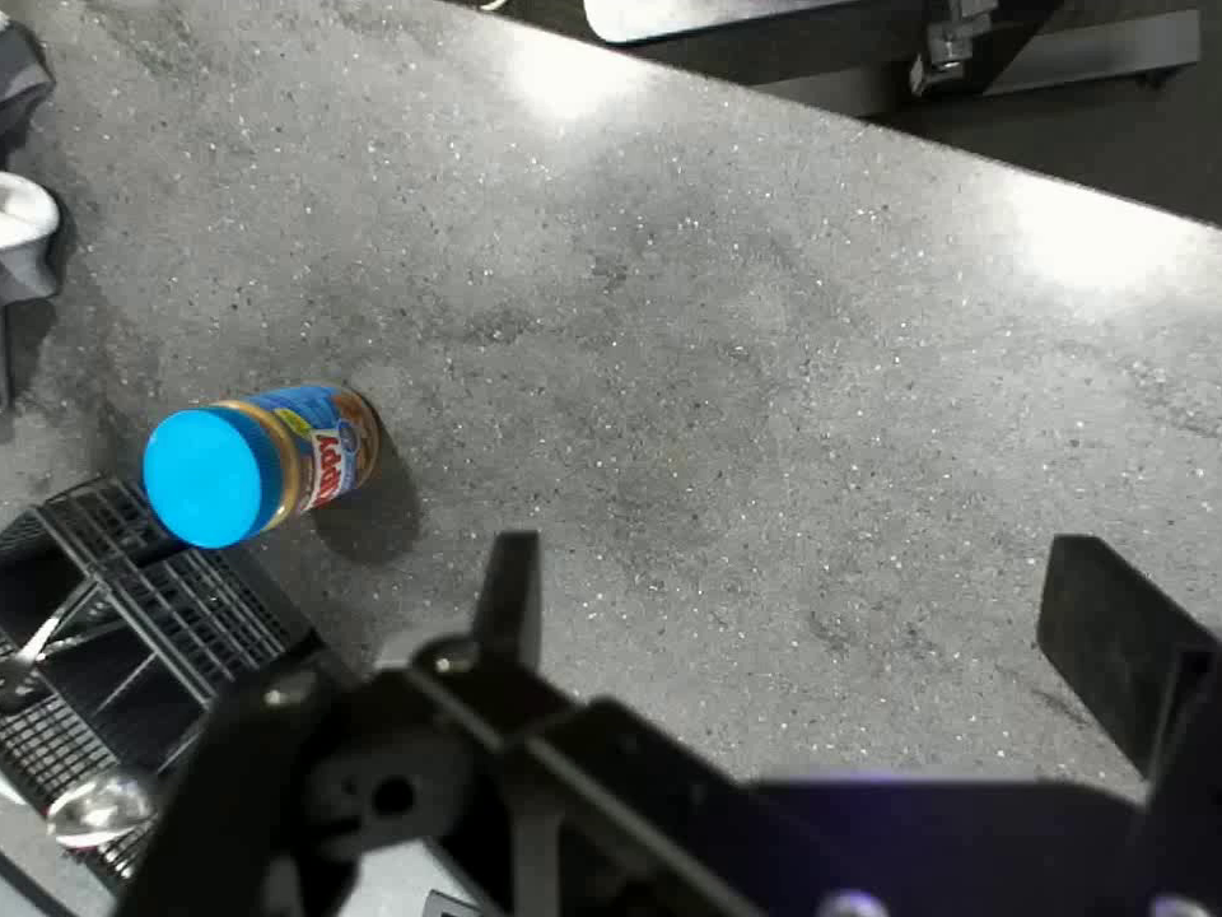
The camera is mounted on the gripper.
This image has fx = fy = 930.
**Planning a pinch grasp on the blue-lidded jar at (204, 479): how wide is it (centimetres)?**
Roughly 7 cm.

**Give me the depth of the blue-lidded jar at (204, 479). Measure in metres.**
I'd estimate 0.47 m.

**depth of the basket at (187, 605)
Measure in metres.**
Its depth is about 0.55 m.

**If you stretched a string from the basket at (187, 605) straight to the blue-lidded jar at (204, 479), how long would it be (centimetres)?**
It's about 12 cm.

